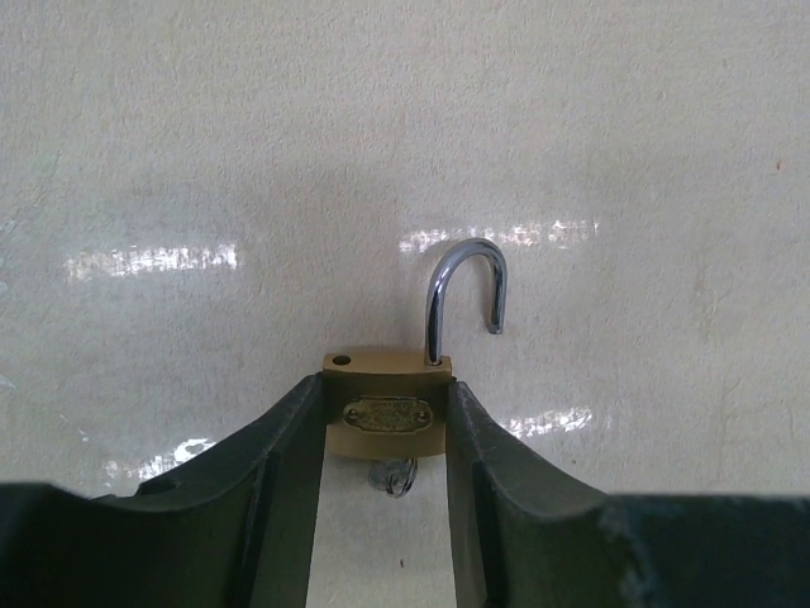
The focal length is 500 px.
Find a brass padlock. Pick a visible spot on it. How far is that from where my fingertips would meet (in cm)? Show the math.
Where the fingertips would meet: at (385, 389), depth ≈ 14.8 cm
Brass padlock: at (386, 395), depth ≈ 13.9 cm
Forward = object depth - fingertip depth = 13.9 - 14.8 = -0.9 cm
Right of the fingertips ≈ 0.1 cm
Down from the fingertips ≈ 0.0 cm
Total distance = √(forward² + right² + down²) = √((-0.9)² + 0.1² + 0.0²) = 0.9 cm
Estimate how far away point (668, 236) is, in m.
0.163
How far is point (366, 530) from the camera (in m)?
0.164
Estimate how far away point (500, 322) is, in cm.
15.9
